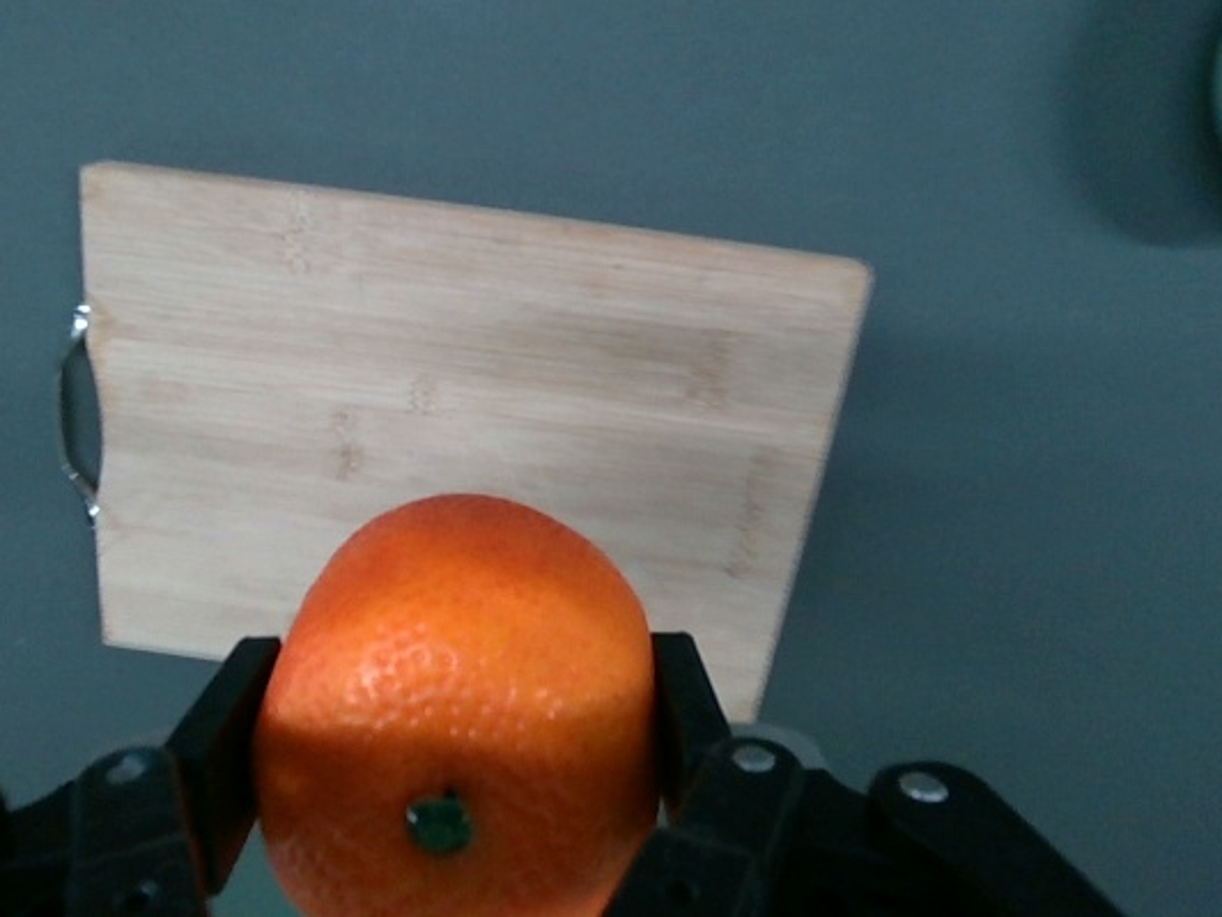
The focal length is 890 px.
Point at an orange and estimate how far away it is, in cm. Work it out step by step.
Location: (453, 761)
Endpoints: (263, 705), (653, 705)
Size in the image = 653 - 263 = 390 px
True size ~ 6.0 cm
Distance from the camera = focal length * true size / size in the image = 890 * 6.0 / 390 = 13.7 cm
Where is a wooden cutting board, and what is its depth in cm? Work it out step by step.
Location: (315, 359)
Endpoints: (99, 402), (813, 487)
Size in the image = sqrt((813 - 99)**2 + (487 - 402)**2) = 719 px
True size ~ 32.8 cm
Distance from the camera = focal length * true size / size in the image = 890 * 32.8 / 719 = 40.6 cm
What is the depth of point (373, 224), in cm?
37.4
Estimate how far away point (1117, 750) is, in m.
0.460
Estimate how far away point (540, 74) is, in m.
0.362
